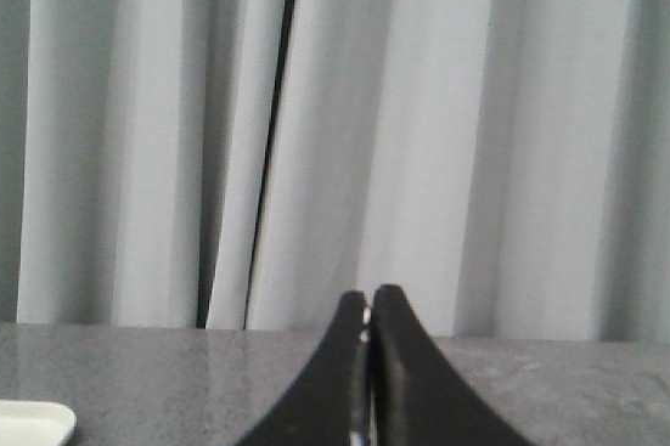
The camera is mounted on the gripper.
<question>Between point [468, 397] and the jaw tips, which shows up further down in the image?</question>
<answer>point [468, 397]</answer>
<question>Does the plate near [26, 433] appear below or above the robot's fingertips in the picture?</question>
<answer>below</answer>
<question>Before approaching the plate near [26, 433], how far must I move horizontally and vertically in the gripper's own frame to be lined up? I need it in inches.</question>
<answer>9.7in to the left / 10.0in down</answer>
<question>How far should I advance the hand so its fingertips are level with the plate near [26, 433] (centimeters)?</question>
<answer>approx. 23.6cm</answer>
